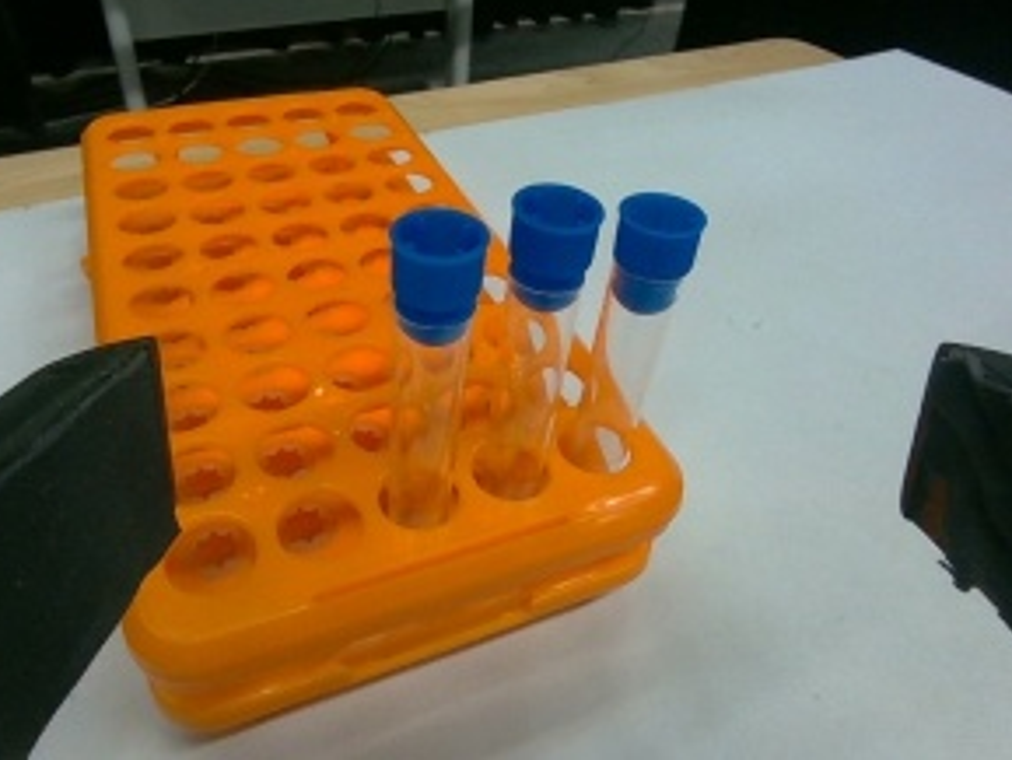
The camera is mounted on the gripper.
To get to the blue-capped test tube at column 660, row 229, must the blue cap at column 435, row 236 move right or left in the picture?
Right.
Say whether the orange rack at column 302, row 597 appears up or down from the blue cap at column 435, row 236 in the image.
Down.
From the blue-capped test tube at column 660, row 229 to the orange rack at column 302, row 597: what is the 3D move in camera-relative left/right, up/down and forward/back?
6.8 centimetres to the left, 7.1 centimetres down and 0.9 centimetres forward.
